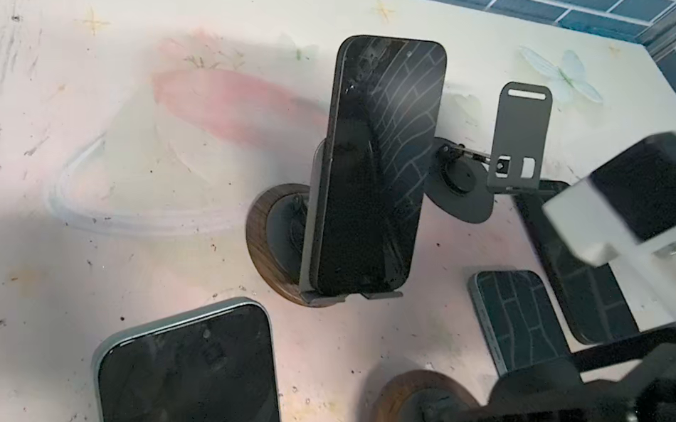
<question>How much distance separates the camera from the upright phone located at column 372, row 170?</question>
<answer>approx. 30.8 cm</answer>
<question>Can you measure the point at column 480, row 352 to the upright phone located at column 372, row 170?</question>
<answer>approx. 18.6 cm</answer>
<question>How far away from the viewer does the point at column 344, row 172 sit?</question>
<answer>approx. 29.9 cm</answer>
